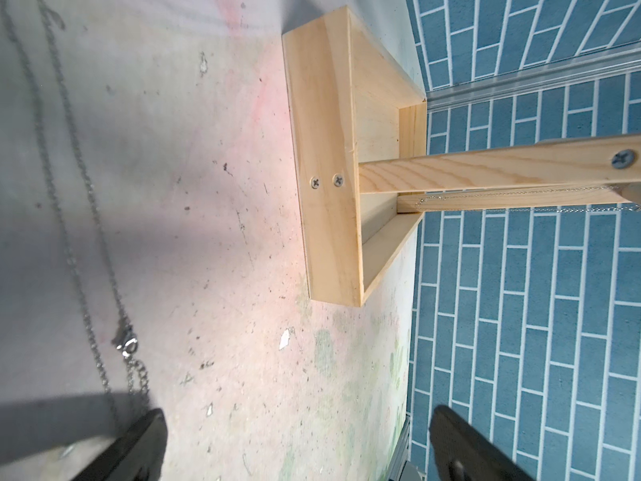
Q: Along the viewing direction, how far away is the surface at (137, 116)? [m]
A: Approx. 0.085 m
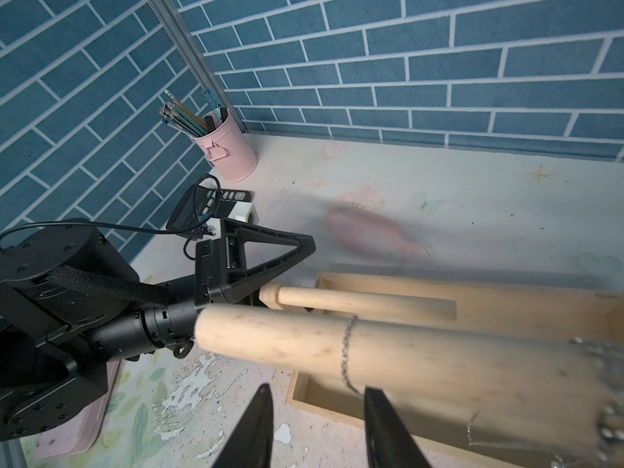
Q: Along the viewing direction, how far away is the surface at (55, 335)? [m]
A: Approx. 0.184 m
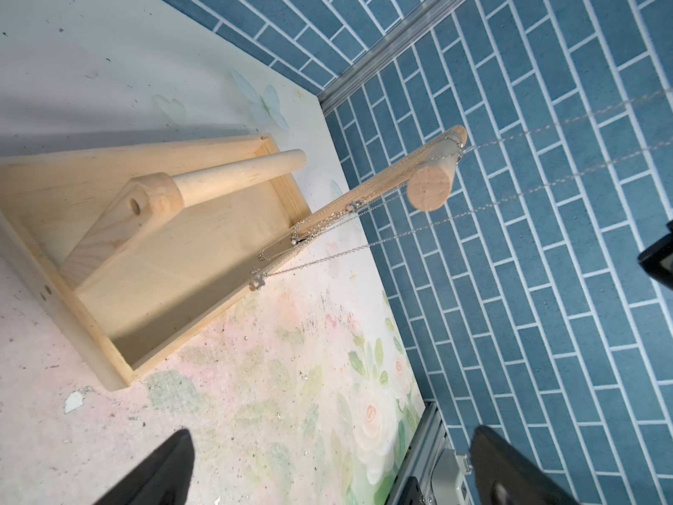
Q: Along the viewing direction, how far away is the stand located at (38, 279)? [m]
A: Approx. 0.172 m
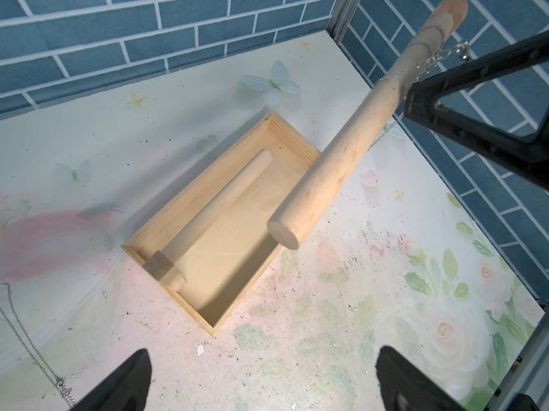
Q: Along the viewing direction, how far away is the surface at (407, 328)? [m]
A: Approx. 0.360 m
